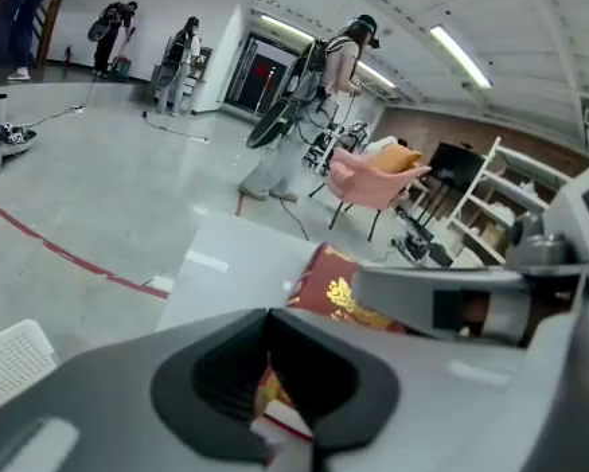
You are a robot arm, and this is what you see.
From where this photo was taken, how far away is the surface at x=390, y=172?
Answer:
roughly 1.63 meters
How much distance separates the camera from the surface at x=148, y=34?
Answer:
roughly 1.95 meters
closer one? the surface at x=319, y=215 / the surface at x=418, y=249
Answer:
the surface at x=319, y=215
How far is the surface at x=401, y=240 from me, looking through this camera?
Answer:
roughly 2.21 meters
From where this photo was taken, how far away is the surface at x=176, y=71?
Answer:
roughly 2.07 meters
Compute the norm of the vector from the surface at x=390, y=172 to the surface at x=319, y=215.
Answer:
roughly 0.72 meters
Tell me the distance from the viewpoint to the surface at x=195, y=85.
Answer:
roughly 2.69 meters
